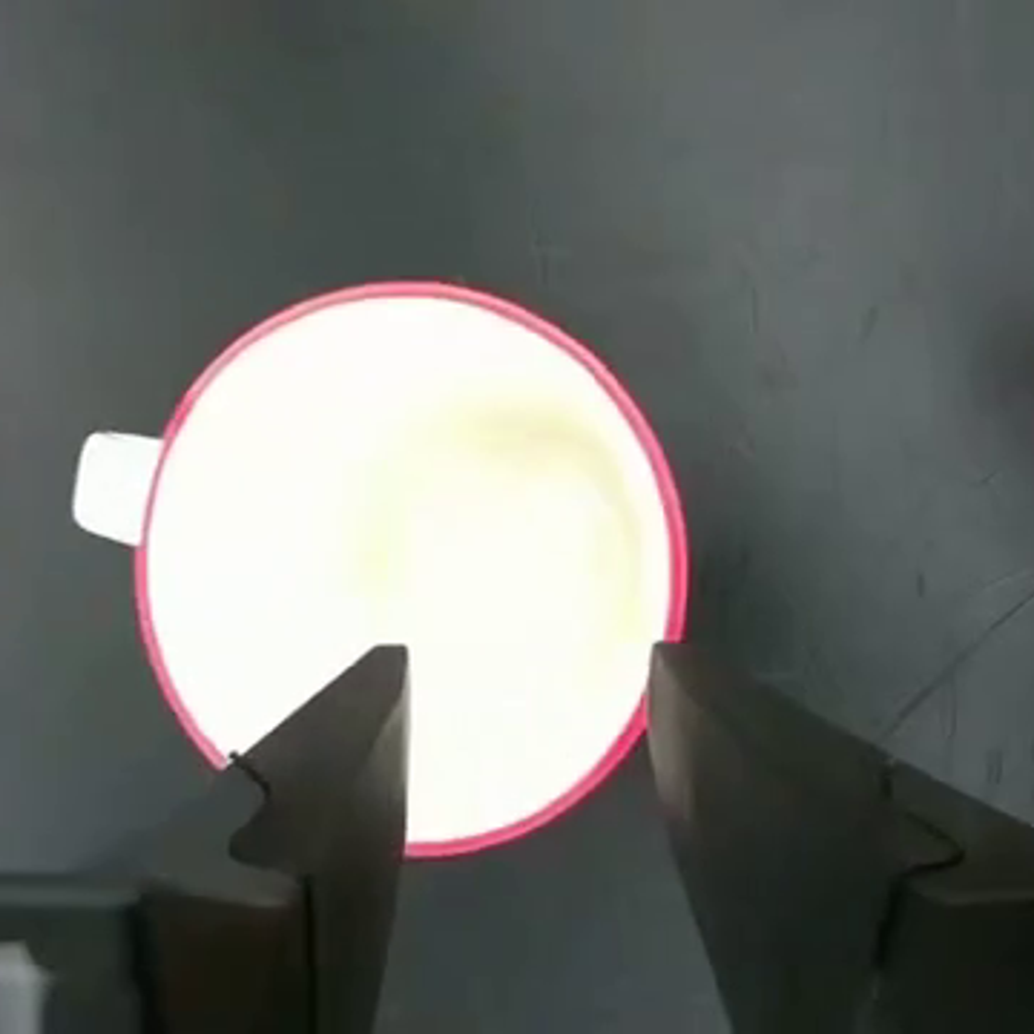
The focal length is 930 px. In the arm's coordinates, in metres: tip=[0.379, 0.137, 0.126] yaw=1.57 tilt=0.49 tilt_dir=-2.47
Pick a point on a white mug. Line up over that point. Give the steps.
White mug: pixel (412, 564)
Spot straight below the gripper: (564, 655)
Offset right in the picture ≈ -0.025 m
Offset up in the picture ≈ 0.013 m
Picture right, in the arm's axes = (cos(yaw), sin(yaw)) = (cos(1.57), sin(1.57)) = (0.001, 1.000)
Picture up, in the arm's axes = (-sin(yaw), cos(yaw)) = (-1.000, 0.001)
Move = offset right × picture right + offset up × picture up = -0.025 × (0.001, 1.000) + 0.013 × (-1.000, 0.001) = (-0.013, -0.025) m
Target = tip + move = (0.379, 0.137) + (-0.013, -0.025) = (0.366, 0.112) m
Distance to move = √((-0.013)² + (-0.025)²) = 0.028 m
Lined up already (within 0.02 m)? 0.028 ≥ 0.02, so no
